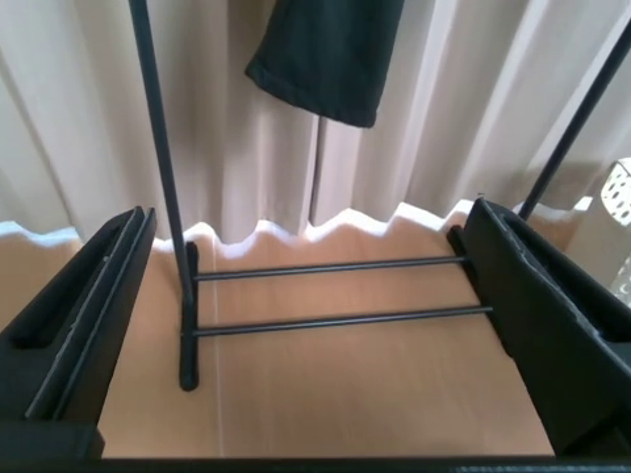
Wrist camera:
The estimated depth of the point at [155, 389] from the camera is 90.6 centimetres.
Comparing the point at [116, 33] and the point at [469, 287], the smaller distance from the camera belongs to the point at [116, 33].
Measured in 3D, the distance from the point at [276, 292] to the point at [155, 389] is 37.7 centimetres.
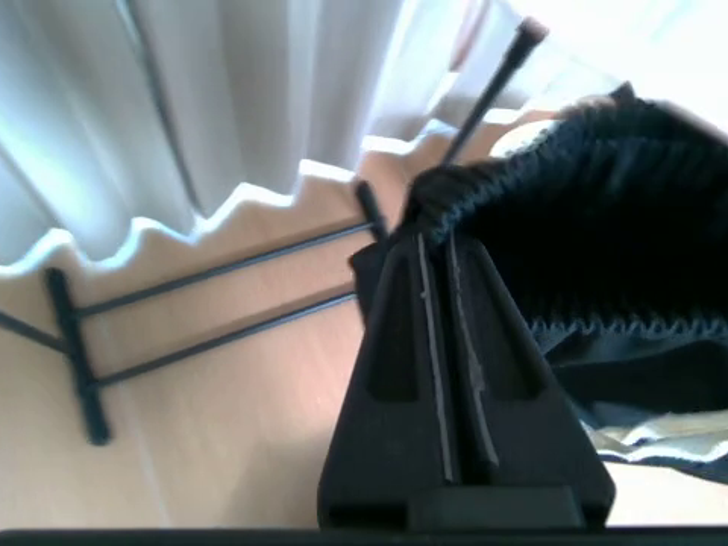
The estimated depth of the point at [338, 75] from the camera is 101.6 centimetres.
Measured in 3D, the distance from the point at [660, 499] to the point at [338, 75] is 132.5 centimetres.
